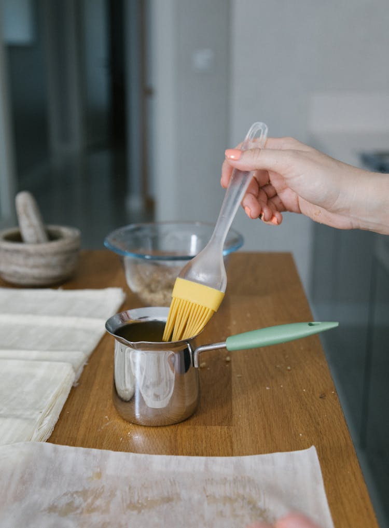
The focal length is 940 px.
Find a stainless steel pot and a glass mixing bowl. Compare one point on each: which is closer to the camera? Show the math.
Stainless steel pot: at (174, 364), depth ≈ 79.6 cm
Glass mixing bowl: at (162, 254), depth ≈ 114.2 cm
Comparison: 79.6 < 114.2
Closer: stainless steel pot
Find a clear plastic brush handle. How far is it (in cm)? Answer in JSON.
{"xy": [231, 203], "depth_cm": 90.1}
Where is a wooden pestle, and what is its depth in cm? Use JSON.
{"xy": [30, 219], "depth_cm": 114.2}
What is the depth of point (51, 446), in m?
0.774
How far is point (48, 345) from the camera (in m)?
0.959
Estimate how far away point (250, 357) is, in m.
0.948
